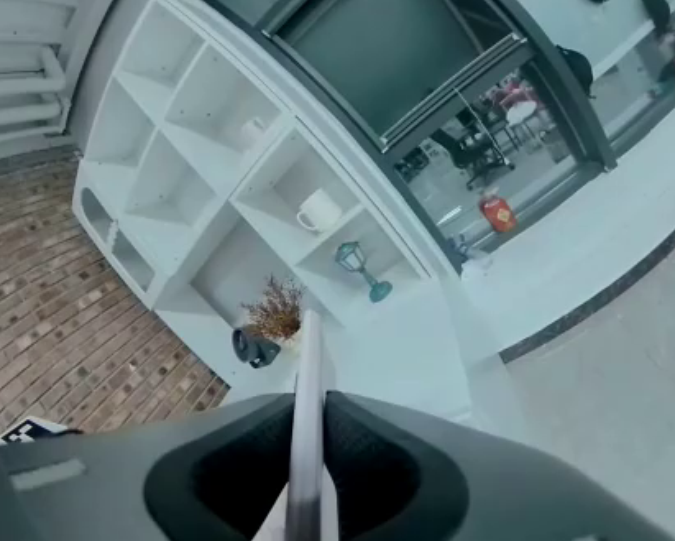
larger camera distance the spot at (x=92, y=354) or the spot at (x=422, y=291) - the spot at (x=92, y=354)
larger camera distance the spot at (x=201, y=262) or the spot at (x=340, y=334) - the spot at (x=201, y=262)
larger camera distance the spot at (x=311, y=117) or the spot at (x=248, y=303) - the spot at (x=248, y=303)
